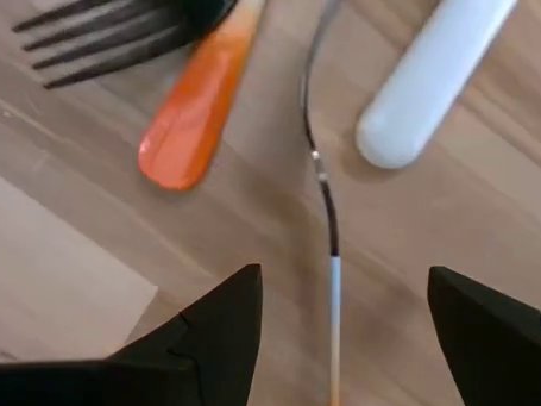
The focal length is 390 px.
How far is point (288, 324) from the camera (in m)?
0.12
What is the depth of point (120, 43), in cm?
11.2
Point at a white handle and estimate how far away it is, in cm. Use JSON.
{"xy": [431, 82], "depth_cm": 10.3}
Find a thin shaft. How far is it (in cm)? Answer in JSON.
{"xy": [321, 167], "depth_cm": 11.4}
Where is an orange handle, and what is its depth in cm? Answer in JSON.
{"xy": [195, 113], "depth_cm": 11.2}
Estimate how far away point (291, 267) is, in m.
0.12
